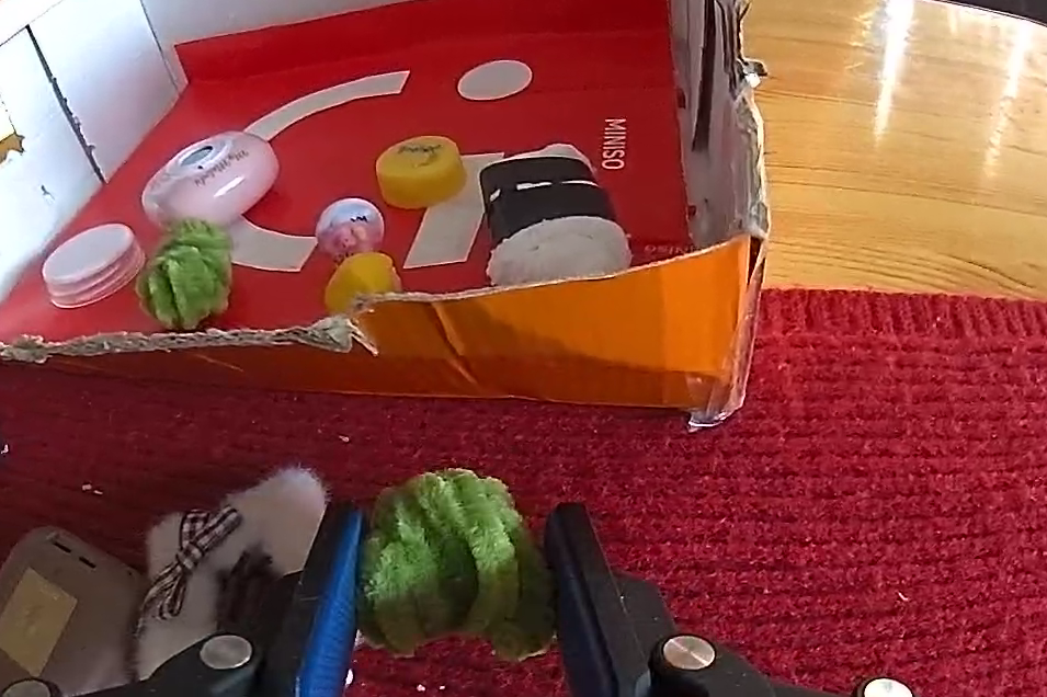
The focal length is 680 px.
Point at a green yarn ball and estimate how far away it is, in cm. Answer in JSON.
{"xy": [450, 579], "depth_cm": 10.2}
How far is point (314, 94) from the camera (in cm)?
30.0
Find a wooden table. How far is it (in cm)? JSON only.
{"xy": [948, 145], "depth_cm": 20.8}
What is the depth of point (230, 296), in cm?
20.9
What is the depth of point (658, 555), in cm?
13.3
